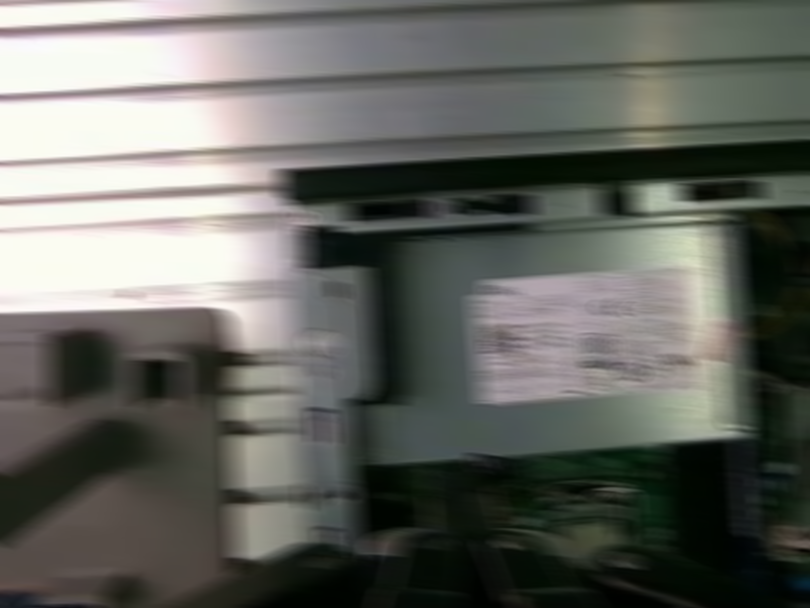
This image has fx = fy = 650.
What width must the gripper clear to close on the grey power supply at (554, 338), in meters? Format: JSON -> {"value_m": 0.076}
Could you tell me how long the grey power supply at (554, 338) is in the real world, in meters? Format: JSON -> {"value_m": 0.108}
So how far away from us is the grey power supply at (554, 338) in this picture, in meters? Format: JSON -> {"value_m": 0.225}
